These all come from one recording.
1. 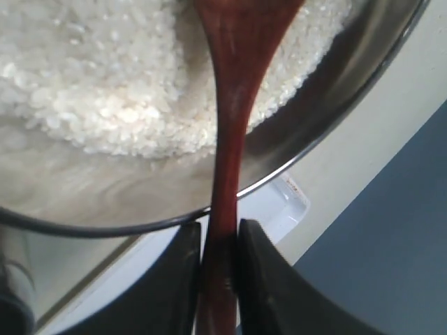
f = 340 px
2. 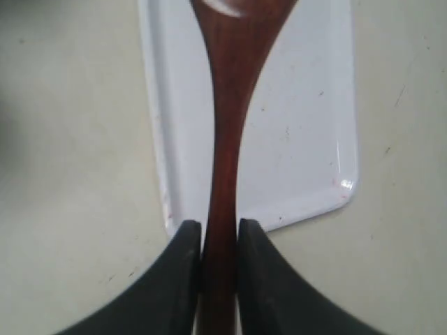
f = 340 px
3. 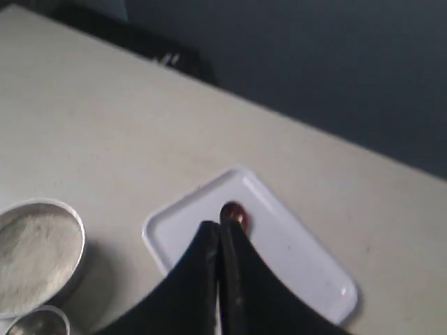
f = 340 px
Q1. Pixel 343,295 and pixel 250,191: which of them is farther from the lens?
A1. Pixel 250,191

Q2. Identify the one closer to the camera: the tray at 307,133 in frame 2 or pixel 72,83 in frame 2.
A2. Pixel 72,83 in frame 2

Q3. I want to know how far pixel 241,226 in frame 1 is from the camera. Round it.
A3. 11 cm

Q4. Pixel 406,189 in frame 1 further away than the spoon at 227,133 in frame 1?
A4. Yep

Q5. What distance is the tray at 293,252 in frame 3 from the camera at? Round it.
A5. 48 cm

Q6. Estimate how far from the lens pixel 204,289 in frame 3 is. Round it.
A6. 8 cm

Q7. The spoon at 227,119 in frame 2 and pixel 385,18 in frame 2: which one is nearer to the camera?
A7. The spoon at 227,119 in frame 2

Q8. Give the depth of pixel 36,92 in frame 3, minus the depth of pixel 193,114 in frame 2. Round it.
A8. 43 cm

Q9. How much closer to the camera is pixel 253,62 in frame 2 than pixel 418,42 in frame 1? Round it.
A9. 17 cm

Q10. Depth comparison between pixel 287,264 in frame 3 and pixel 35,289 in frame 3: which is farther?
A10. Pixel 287,264 in frame 3

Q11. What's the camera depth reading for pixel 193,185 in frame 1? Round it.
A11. 12 cm

